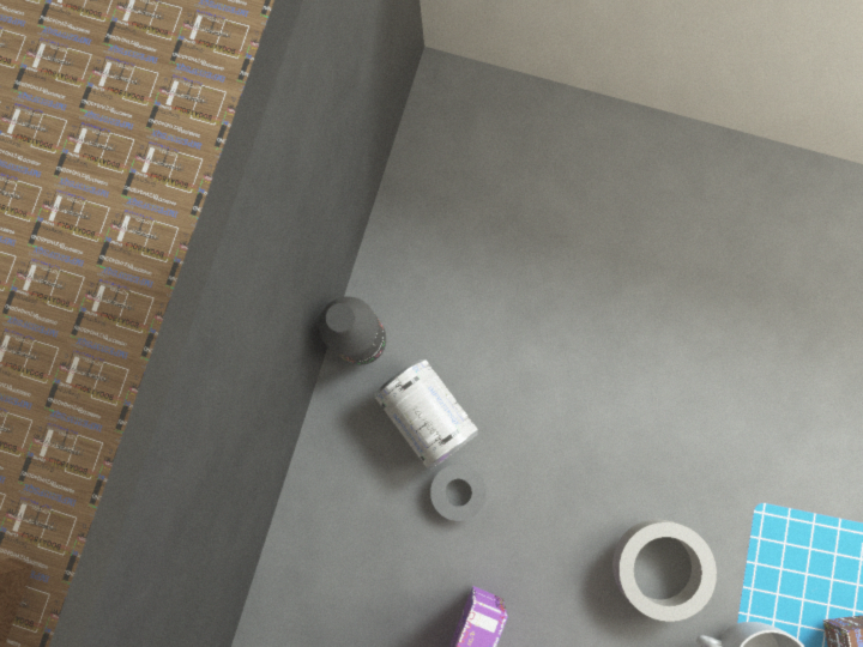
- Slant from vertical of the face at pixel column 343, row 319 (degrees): 90 deg
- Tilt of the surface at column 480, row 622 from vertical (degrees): 90 deg
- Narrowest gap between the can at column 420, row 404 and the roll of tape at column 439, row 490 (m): 0.008 m
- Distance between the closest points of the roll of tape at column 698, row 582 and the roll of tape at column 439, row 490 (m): 0.162 m
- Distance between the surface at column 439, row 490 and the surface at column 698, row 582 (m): 0.309 m
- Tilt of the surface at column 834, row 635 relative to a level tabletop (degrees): 90 deg
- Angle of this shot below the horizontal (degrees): 81 deg
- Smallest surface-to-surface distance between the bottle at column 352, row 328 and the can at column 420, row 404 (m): 0.037 m
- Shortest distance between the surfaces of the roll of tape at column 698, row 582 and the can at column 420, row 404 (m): 0.207 m
